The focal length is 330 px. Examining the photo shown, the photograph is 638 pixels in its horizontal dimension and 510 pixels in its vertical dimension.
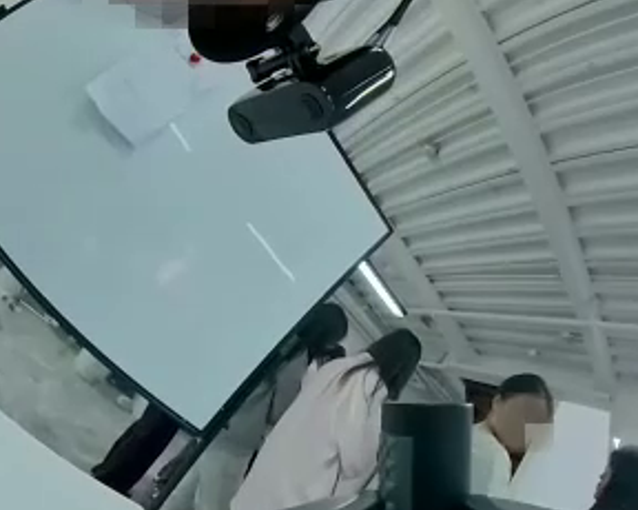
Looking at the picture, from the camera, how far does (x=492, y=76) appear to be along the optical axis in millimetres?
1501

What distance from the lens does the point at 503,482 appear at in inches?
24.44

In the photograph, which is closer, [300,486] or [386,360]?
[300,486]

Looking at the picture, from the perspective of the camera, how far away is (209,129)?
89.9 centimetres

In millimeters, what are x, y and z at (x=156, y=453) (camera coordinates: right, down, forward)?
(-918, 970, 1577)

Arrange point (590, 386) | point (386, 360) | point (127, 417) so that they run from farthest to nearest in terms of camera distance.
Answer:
point (127, 417), point (590, 386), point (386, 360)

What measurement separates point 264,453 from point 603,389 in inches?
111.29

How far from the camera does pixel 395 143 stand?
8.197 ft

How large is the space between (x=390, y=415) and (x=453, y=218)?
2.646 metres

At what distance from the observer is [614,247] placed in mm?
1510

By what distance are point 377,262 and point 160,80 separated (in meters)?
3.010

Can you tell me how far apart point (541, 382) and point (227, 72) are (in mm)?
1279

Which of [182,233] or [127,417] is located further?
[127,417]

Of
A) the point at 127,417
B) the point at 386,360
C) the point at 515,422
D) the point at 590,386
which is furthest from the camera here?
the point at 127,417

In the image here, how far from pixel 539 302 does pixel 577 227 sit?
86.5 centimetres

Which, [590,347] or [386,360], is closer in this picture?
[386,360]

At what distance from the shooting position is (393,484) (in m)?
0.083

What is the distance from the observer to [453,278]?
9.799 ft

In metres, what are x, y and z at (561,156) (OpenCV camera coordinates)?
(1.261, -0.612, 1.524)

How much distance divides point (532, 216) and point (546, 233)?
0.200 meters

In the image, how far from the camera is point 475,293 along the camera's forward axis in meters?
2.866

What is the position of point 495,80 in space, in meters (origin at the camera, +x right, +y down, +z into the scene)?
(0.818, -0.928, 1.505)

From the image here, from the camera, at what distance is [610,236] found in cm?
150.6
